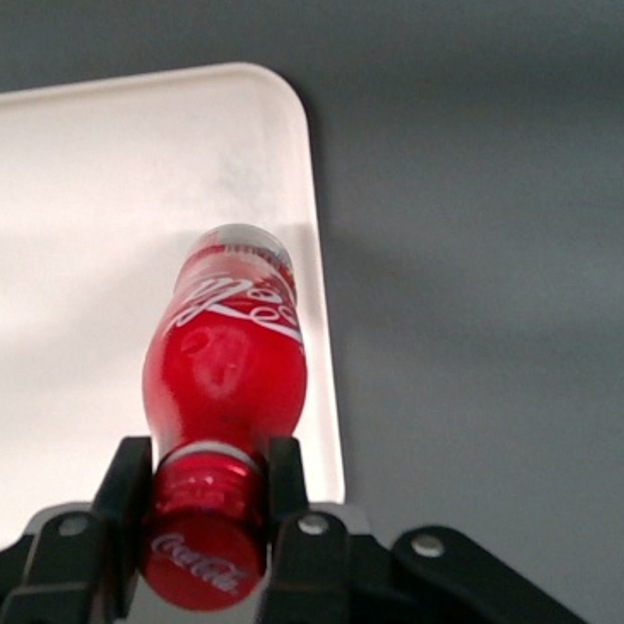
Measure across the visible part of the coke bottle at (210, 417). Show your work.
True size ≈ 4.3 cm
Edge pixels: (146, 417), (300, 417)
Apparent size = 300 − 146 = 154 px
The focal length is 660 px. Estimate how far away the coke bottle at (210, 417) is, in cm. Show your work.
Distance from the camera = focal length × true size / apparent size = 660 × 4.3 / 154 = 18.4 cm
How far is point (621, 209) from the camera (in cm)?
34.0
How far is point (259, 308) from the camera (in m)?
0.198
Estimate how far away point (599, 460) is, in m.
0.366
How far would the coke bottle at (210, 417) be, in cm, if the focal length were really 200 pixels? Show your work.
Distance from the camera = focal length × true size / apparent size = 200 × 4.3 / 154 = 5.6 cm
